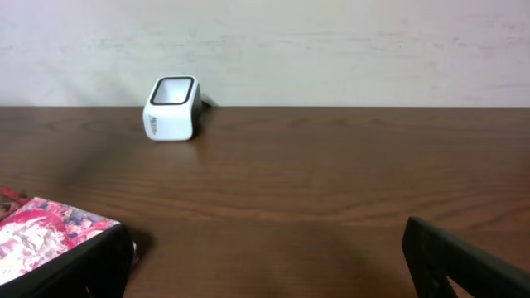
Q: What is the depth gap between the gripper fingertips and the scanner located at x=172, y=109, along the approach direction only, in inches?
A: 14.7in more.
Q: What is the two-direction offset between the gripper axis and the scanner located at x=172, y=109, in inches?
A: Move 6.2in left and 2.4in down.
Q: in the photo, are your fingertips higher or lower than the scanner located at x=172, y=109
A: In the photo, the fingertips appear lower than the scanner located at x=172, y=109.
